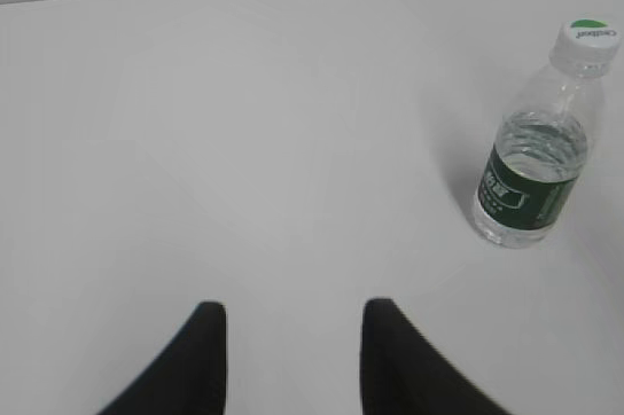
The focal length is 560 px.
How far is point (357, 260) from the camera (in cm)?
43.7
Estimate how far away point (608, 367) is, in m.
0.37
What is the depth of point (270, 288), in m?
0.42
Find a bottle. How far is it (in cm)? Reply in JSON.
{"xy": [546, 136], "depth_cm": 36.4}
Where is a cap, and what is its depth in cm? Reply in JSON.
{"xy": [586, 45], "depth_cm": 32.1}
